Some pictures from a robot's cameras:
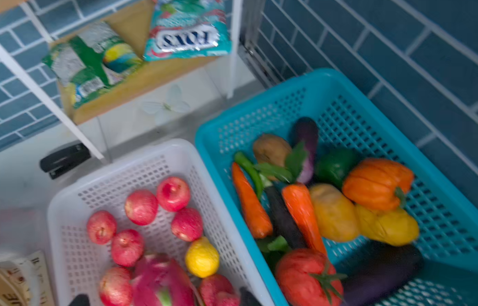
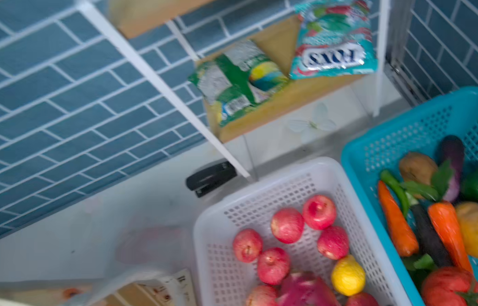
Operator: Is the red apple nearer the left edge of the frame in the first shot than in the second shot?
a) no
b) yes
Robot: b
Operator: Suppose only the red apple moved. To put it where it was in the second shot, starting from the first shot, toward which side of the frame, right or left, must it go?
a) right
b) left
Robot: a
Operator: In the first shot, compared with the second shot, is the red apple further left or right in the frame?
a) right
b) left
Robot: b
